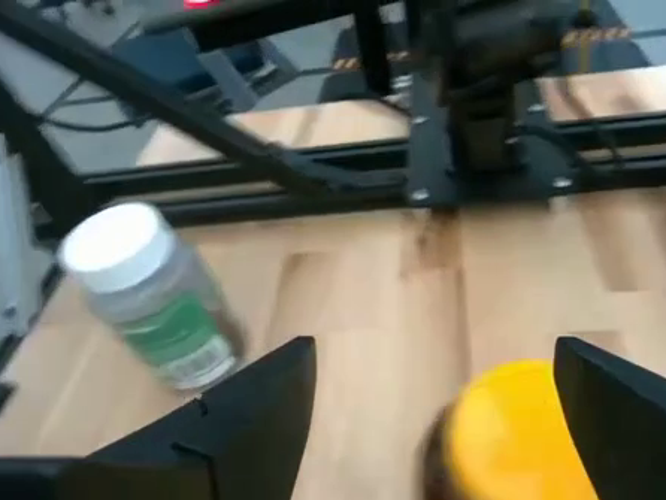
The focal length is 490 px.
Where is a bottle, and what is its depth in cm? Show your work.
Position in the image: (138, 269)
Endpoints: (113, 327), (203, 264)
Size in the image = sqrt((203 - 113)^2 + (327 - 264)^2) = 110 px
Physical size ≈ 5.8 cm
Depth = focal length * physical size / size in the image = 490 * 5.8 / 110 = 25.8 cm
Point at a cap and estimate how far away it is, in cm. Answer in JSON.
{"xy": [118, 245], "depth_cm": 24.7}
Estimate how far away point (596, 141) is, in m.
0.415
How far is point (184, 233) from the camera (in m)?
0.431
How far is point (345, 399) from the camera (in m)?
0.300
